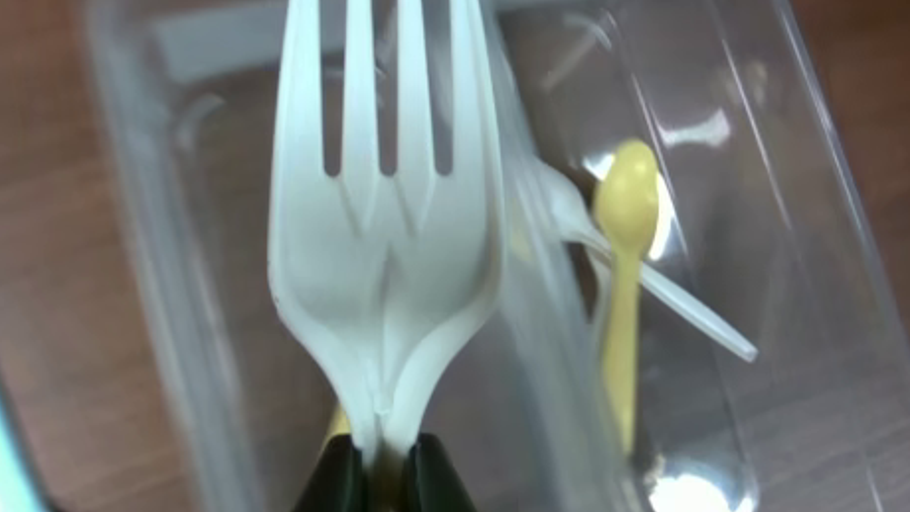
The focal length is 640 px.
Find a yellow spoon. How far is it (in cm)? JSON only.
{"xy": [624, 200], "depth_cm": 32.3}
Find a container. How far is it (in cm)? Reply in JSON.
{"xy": [788, 495], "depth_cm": 34.1}
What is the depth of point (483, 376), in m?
0.320
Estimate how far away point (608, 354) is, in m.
0.327
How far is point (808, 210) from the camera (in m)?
0.369
